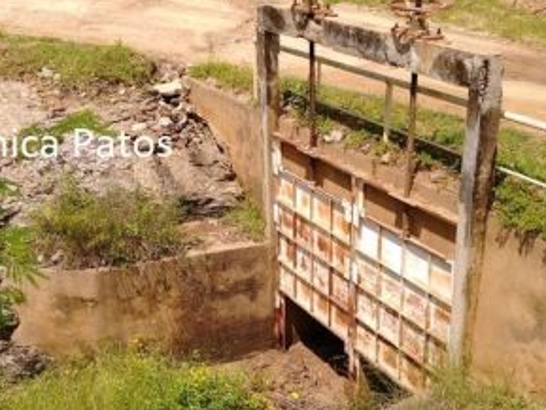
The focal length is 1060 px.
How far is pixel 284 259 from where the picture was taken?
43.8ft

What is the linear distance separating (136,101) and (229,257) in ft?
9.60

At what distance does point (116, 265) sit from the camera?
1261 centimetres

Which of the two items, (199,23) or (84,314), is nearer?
(84,314)

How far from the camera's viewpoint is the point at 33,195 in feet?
42.3

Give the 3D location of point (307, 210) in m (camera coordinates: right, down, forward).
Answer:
(0.41, 0.07, 12.68)

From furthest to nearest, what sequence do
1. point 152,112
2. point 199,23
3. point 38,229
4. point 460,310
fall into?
point 199,23 → point 152,112 → point 38,229 → point 460,310

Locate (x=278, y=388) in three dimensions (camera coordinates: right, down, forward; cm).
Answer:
(7, 225, 1287)

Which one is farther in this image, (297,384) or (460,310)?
(297,384)

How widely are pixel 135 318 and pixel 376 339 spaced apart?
9.75 feet

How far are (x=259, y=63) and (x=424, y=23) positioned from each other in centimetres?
323

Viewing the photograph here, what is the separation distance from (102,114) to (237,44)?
2914mm

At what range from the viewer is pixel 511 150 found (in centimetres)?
1146

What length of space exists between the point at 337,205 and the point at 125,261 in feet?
8.72

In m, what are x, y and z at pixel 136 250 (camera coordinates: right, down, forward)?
(-1.65, 0.55, 12.78)

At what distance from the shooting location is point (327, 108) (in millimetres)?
12905

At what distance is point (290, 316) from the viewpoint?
1363cm

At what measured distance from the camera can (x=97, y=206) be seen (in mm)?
12923

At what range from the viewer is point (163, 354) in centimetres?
1271

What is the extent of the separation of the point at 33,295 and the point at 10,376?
0.99 meters

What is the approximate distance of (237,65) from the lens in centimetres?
1510

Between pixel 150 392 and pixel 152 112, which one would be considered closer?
pixel 150 392

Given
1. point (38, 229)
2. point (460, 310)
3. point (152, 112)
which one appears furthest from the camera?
point (152, 112)
